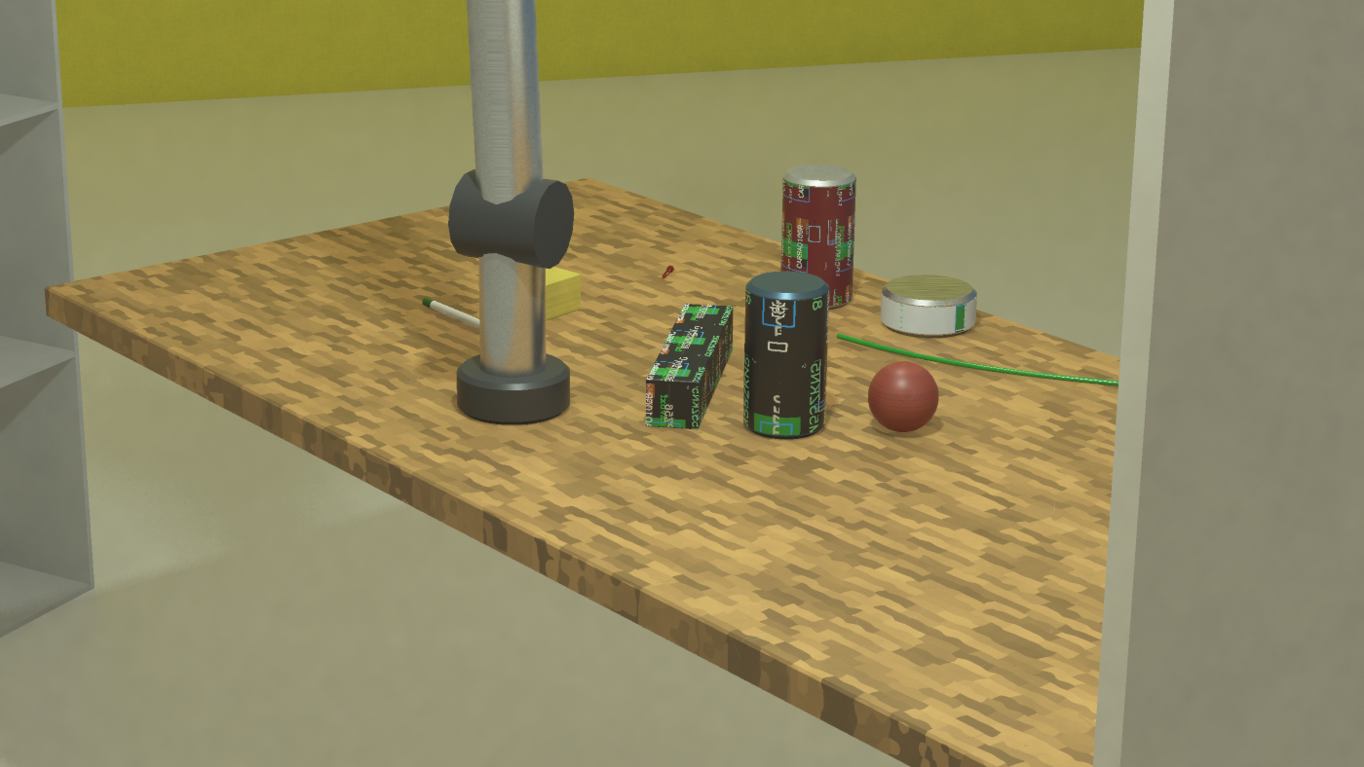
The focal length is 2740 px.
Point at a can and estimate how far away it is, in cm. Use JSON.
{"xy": [785, 354], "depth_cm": 215.0}
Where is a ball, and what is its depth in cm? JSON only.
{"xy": [903, 396], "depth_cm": 216.3}
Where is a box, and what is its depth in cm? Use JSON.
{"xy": [689, 367], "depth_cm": 221.5}
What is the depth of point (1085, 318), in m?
4.47
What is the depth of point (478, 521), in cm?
204.2
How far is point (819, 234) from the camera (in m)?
2.46
